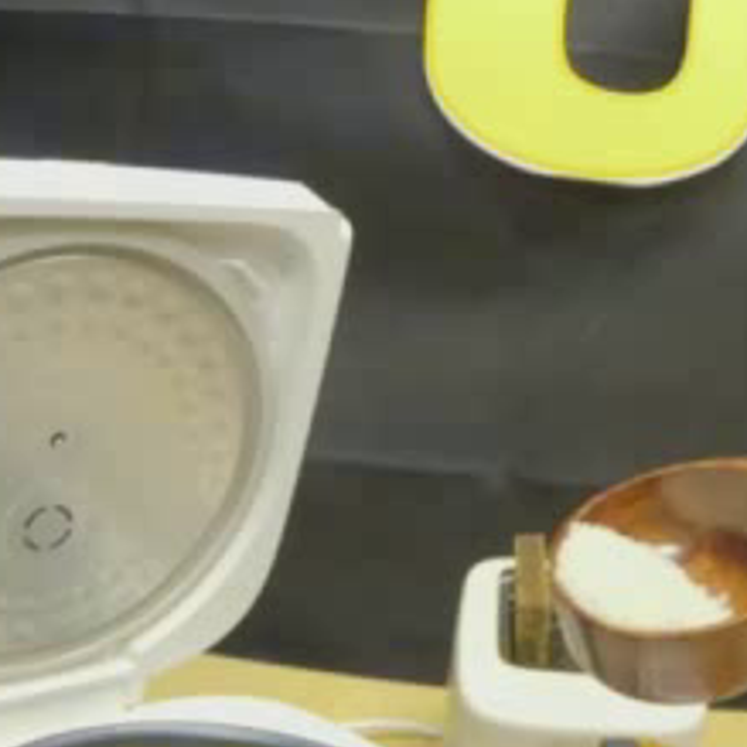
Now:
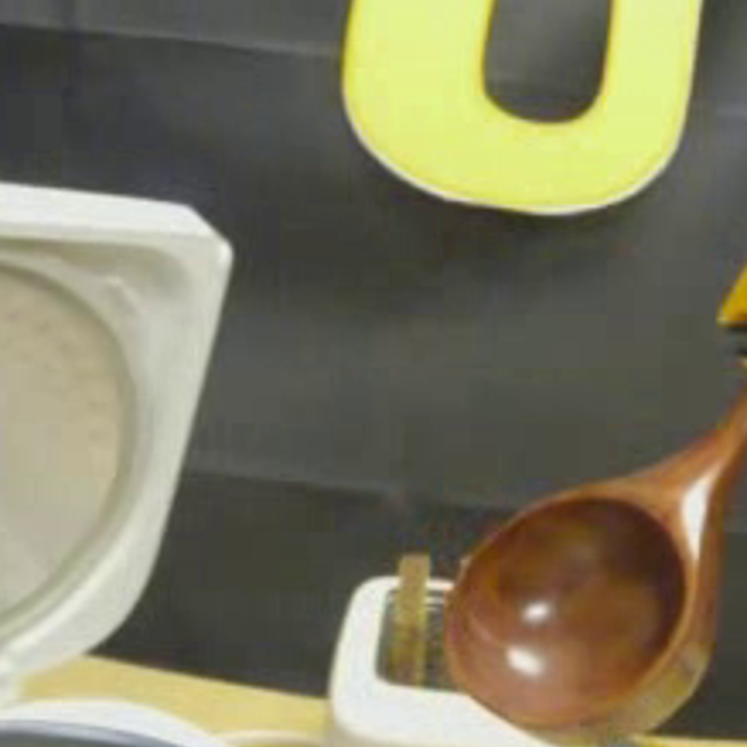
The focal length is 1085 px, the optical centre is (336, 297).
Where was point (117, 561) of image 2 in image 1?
[239, 554]
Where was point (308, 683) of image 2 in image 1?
[430, 671]
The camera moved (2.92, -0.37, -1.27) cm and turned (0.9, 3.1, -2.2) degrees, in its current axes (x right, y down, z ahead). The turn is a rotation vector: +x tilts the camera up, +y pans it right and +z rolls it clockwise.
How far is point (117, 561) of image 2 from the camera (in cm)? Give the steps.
Match in image 1: (239, 554)
Lens distortion: too large to triangulate
Estimated depth ≈ 50.4 cm
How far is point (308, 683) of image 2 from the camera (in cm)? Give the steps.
Match in image 1: (430, 671)
Lens distortion: too large to triangulate
Estimated depth ≈ 94.1 cm
